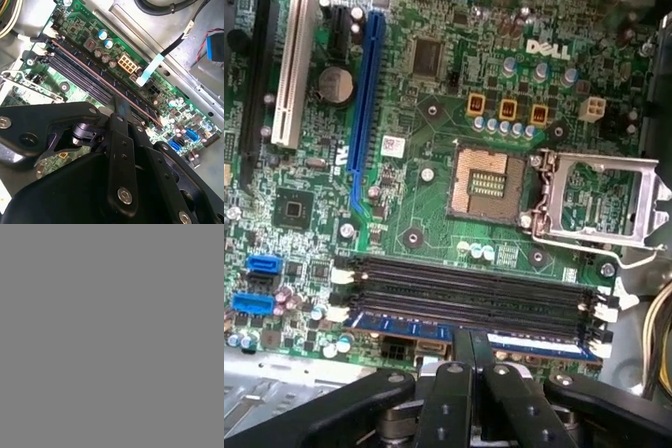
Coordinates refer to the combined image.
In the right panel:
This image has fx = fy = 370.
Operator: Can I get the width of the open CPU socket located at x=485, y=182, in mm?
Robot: 40 millimetres wide.
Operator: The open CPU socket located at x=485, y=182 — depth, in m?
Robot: It's 0.216 metres away.
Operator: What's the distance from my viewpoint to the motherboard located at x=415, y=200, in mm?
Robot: Approximately 216 millimetres.
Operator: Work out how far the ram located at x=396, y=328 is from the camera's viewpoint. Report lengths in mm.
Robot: Estimated at 197 millimetres.
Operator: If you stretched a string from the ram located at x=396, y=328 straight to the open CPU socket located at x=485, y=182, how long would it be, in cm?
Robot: Somewhere around 9.6 centimetres.
